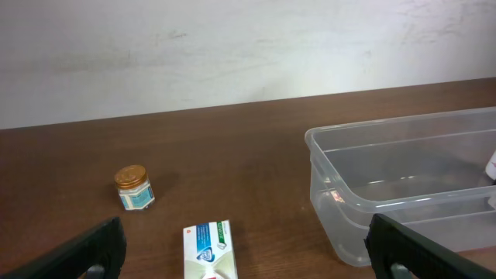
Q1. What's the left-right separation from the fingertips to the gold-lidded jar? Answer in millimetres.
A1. I'd say 142 mm left.

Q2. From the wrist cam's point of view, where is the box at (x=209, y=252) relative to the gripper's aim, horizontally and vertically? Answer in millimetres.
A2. Jog 38 mm left and 133 mm down.

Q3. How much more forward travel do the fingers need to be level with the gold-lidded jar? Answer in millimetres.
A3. Still 183 mm.

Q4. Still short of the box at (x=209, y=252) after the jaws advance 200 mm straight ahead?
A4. Nope

